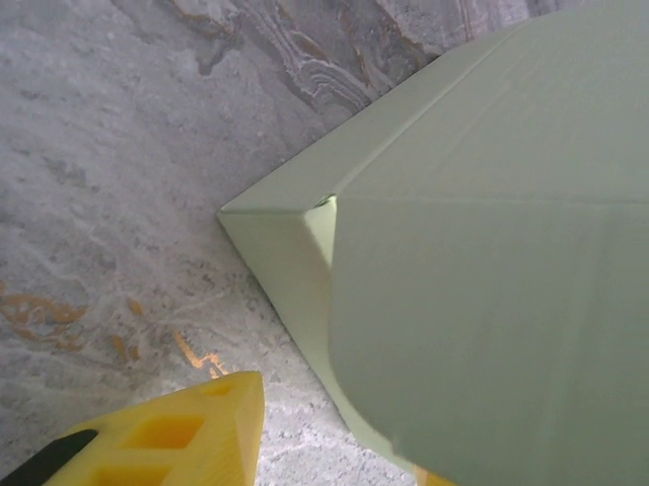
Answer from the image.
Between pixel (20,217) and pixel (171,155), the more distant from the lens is pixel (171,155).
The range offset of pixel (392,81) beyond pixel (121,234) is 0.072 m.
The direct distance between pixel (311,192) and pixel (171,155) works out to 0.039 m.
